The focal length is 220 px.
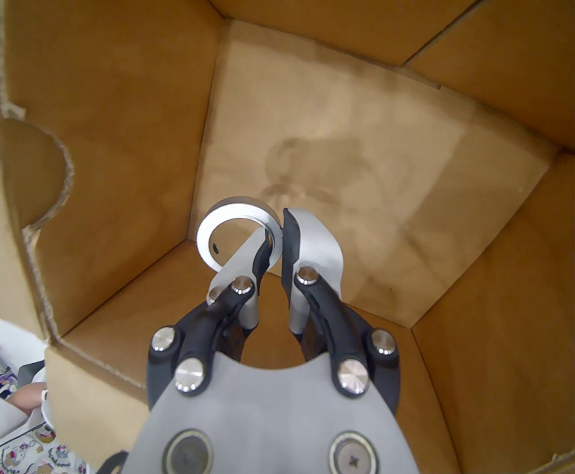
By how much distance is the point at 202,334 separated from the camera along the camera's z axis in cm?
6.9

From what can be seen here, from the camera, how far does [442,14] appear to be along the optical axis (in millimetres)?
76

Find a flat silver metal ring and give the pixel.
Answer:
(206, 234)

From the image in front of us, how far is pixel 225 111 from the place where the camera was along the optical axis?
0.194 metres

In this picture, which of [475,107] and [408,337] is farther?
[408,337]

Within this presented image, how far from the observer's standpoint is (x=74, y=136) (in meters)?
0.101

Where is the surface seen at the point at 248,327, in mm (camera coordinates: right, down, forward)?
(-11, 41, 89)

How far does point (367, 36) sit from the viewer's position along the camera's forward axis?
121 mm

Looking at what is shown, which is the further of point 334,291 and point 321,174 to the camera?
point 321,174

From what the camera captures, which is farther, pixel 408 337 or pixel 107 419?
pixel 408 337

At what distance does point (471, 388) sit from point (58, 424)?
33.2cm

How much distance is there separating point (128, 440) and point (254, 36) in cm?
31.3

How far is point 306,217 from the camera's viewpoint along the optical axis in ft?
0.356

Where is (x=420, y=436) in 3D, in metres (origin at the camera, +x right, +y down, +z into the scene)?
(0.111, 0.155, 0.144)

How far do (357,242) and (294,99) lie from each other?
0.474 ft

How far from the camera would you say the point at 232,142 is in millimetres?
204

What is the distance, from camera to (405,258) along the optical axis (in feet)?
0.688

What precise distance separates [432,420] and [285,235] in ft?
0.654
